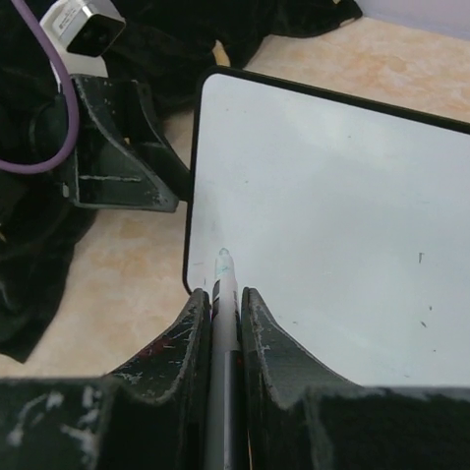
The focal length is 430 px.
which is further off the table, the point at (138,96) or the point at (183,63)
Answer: The point at (138,96).
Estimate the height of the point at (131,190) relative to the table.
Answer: 5.3 inches.
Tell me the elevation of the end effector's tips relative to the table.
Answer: 9.7 inches.
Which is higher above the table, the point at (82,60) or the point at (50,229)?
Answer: The point at (82,60).
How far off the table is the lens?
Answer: 15.0 inches.
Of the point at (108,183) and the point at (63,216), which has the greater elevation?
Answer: The point at (108,183).
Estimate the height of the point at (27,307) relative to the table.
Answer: 1.0 inches.
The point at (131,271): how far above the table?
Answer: 0.0 inches.
